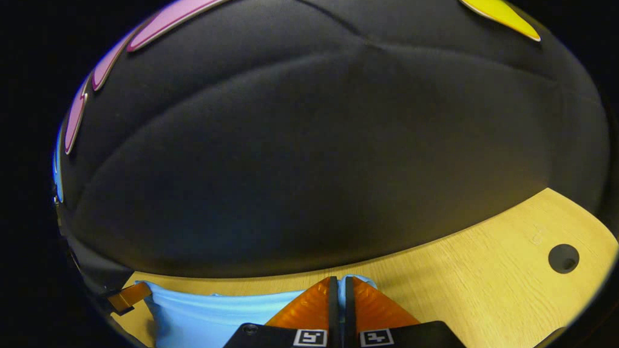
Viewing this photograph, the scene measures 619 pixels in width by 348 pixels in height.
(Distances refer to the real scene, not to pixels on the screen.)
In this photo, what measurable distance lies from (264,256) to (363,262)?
11.9 cm

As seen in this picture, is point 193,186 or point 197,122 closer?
point 197,122

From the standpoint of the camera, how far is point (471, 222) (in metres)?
0.176

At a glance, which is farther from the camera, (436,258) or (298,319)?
(436,258)

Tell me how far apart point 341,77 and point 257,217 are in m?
0.132

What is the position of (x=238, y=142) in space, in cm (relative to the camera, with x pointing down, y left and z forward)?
(-2.3, 4.5, 11.4)

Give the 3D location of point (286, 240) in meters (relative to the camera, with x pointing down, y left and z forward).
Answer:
(0.072, 0.024, 0.177)

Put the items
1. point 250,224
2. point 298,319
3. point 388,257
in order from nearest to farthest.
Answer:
point 298,319 → point 250,224 → point 388,257

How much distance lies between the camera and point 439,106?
97 millimetres

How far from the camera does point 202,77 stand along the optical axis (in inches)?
3.49

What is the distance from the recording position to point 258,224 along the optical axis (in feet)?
0.525

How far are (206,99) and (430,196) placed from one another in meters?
0.189

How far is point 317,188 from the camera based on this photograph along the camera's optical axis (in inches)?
5.46

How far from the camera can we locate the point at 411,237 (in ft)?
0.601

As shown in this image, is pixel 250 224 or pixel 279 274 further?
pixel 279 274

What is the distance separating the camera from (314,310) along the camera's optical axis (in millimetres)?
81

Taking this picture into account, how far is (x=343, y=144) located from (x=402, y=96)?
0.164 ft

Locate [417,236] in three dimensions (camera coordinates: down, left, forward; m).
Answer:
(0.079, -0.119, 0.183)

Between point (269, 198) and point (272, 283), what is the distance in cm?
16.3

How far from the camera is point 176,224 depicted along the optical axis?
163 mm

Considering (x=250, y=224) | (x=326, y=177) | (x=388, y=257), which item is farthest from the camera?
(x=388, y=257)

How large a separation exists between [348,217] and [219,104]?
0.448ft

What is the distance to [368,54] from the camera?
84mm
